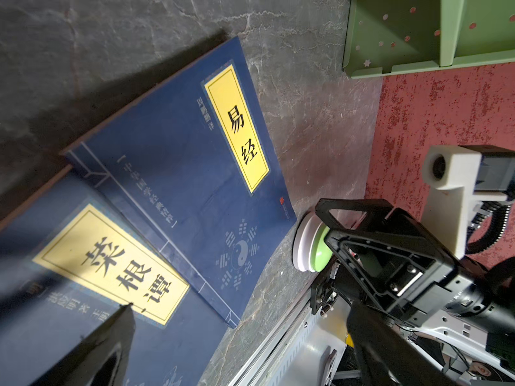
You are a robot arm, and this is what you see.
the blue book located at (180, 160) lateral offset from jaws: 3.9cm left
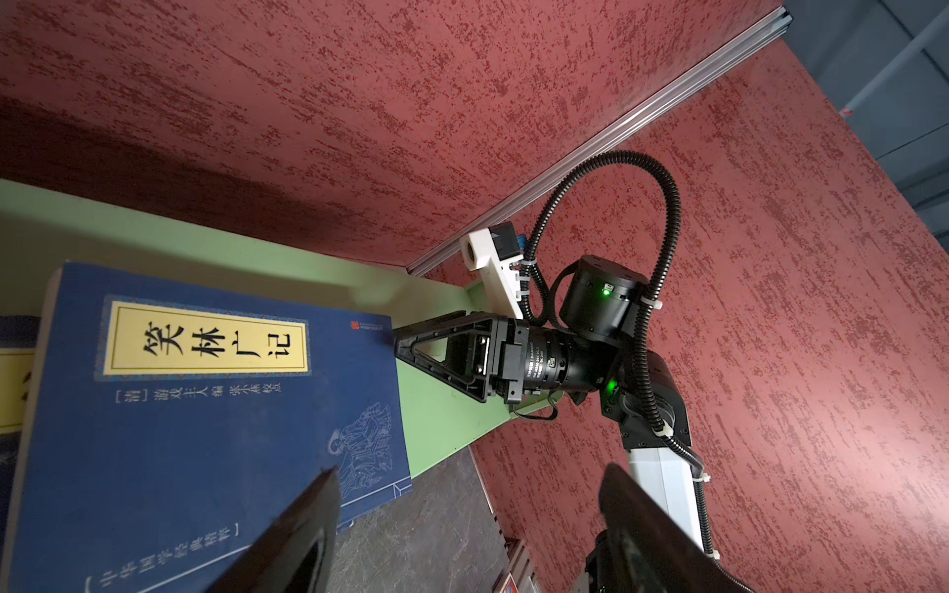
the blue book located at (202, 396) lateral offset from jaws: 12.7cm left
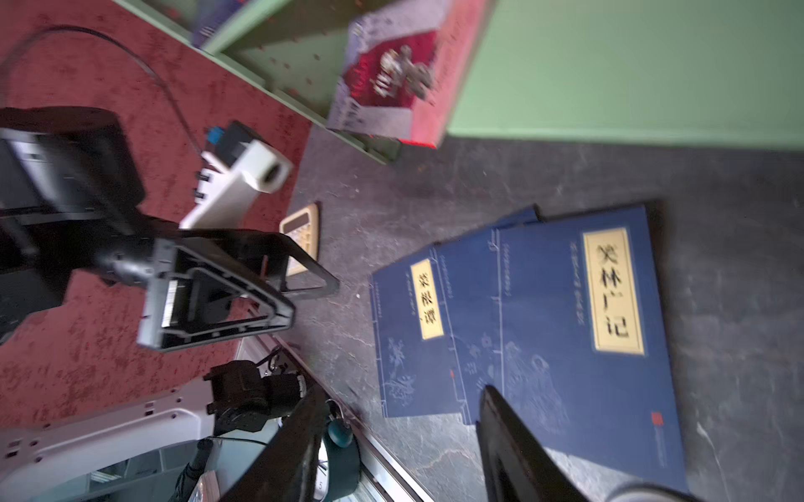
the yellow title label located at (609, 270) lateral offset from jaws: 17.5cm right
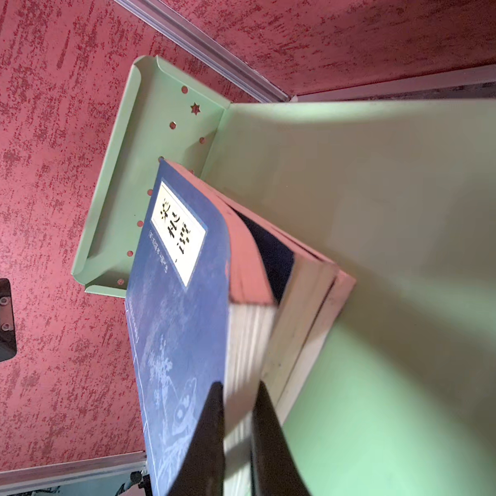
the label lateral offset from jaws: 2.9cm left
